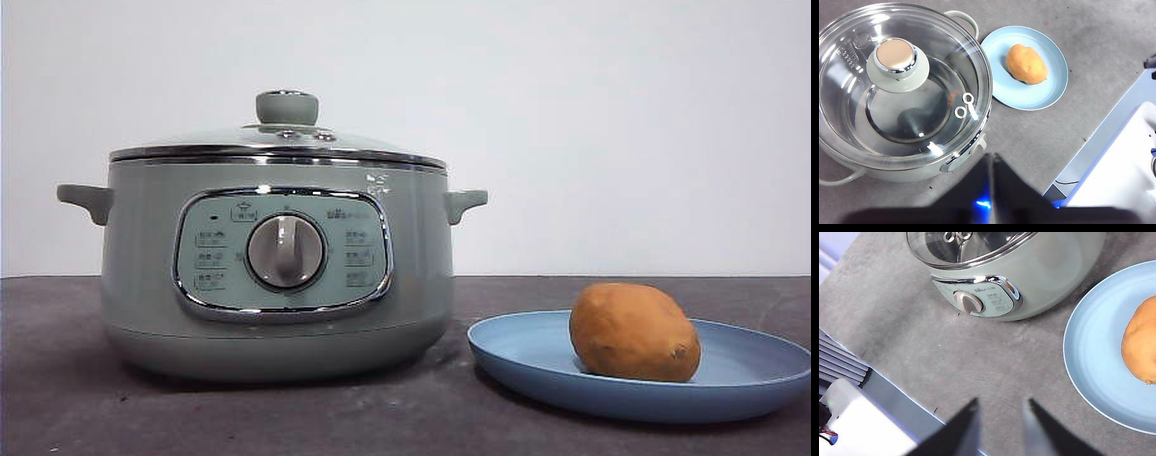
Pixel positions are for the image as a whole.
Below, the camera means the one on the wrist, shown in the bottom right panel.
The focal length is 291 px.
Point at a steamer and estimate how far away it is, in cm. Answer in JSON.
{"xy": [1050, 265], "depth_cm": 32.5}
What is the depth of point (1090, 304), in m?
0.361
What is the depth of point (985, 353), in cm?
42.4
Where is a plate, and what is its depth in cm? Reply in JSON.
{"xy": [1094, 355], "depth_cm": 34.3}
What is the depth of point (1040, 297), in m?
0.355
